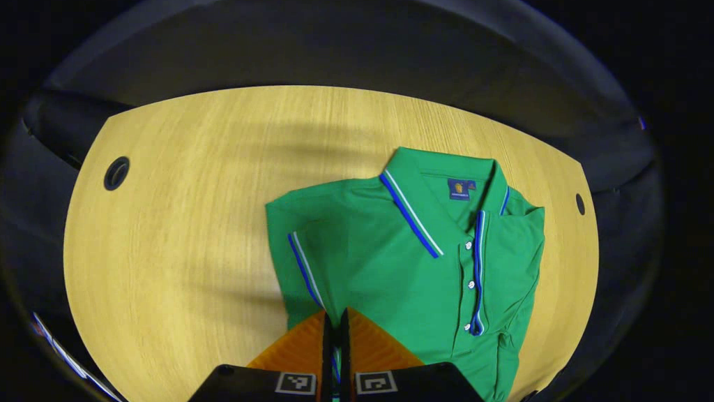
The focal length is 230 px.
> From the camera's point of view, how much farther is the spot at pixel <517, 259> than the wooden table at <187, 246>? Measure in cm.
4.0 cm, approximately.
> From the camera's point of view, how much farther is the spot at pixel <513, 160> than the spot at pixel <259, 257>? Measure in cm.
9.9 cm, approximately.
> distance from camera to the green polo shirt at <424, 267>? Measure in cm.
18.1 cm, roughly.
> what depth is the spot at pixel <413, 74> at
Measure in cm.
Its depth is about 23.0 cm.
